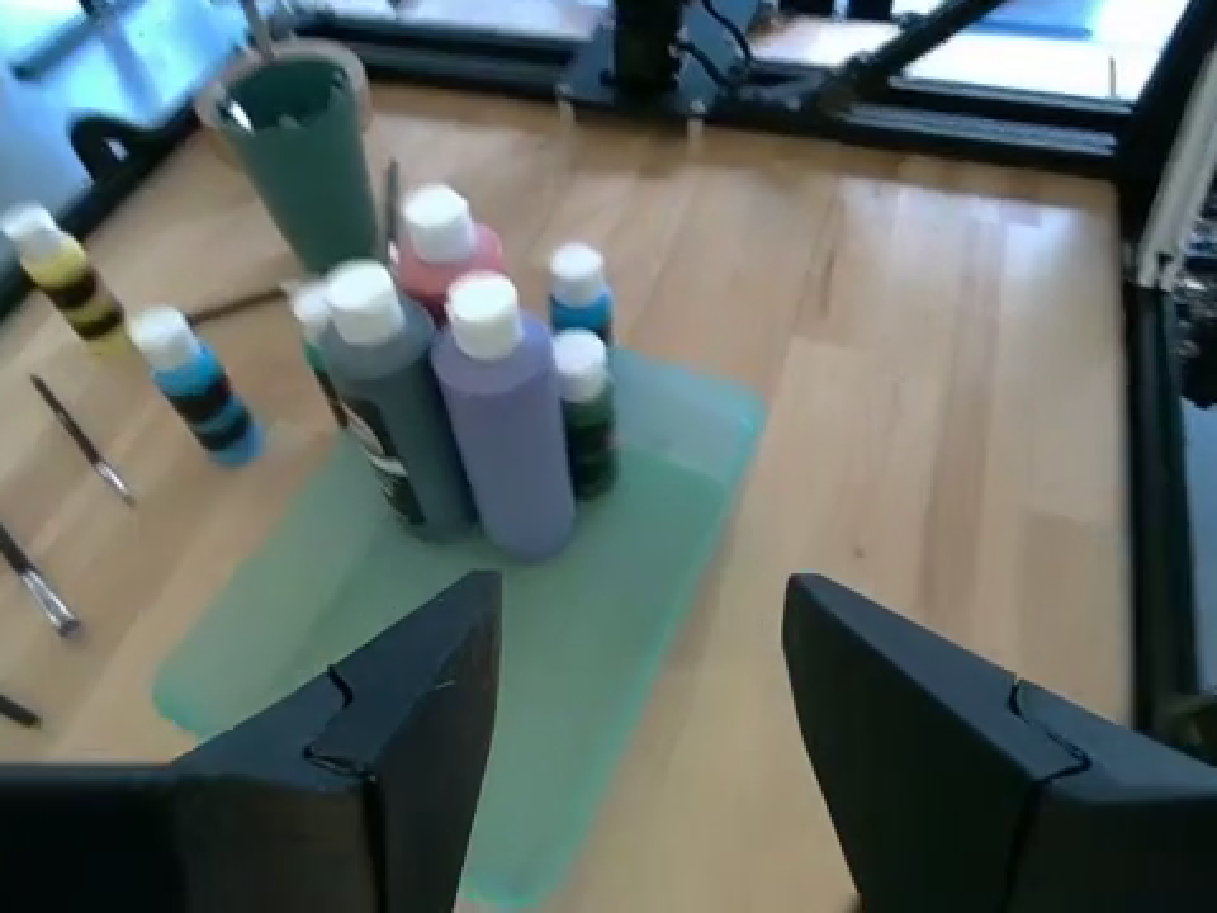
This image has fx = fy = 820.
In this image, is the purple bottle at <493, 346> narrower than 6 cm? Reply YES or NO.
YES
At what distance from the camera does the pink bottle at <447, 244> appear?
0.351 m
